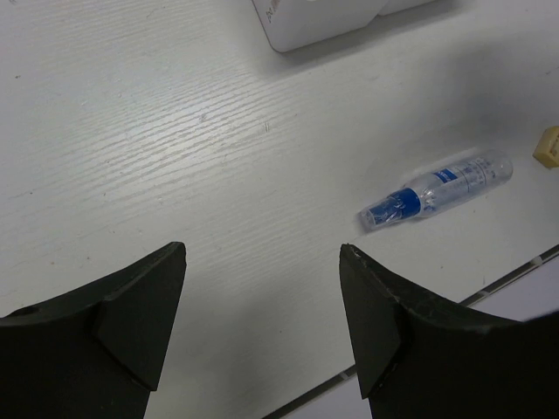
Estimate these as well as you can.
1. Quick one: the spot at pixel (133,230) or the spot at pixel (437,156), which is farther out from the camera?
The spot at pixel (437,156).
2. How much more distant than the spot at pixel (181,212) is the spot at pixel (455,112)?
5.3 cm.
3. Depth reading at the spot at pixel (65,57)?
23.4 cm.
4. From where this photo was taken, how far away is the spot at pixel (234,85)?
26.0 cm.
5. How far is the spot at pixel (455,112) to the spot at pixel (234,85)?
19.7 cm.
